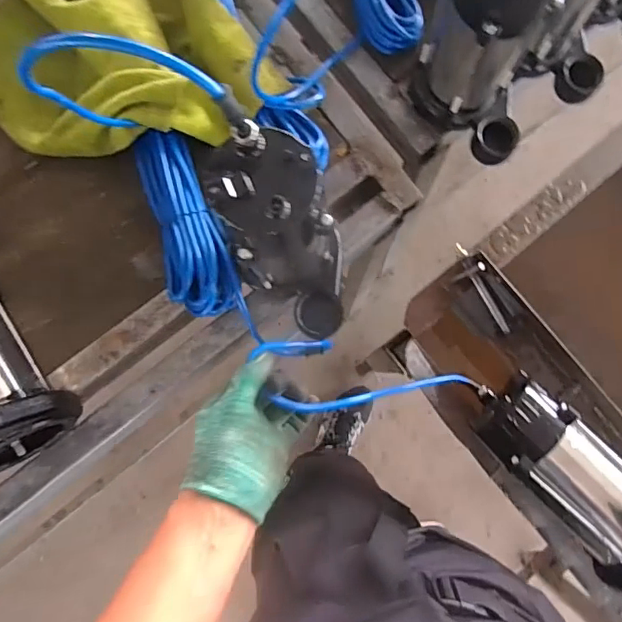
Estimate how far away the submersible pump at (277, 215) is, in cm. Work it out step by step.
Opposite edges: (234, 118), (326, 339)
True span ≈ 23.0 cm
Apparent span = √((326 - 234)² + (339 - 118)²) = 239 px
Focal length ≈ 510 px
Depth = focal length × true span / apparent span = 510 × 23.0 / 239 = 49.1 cm
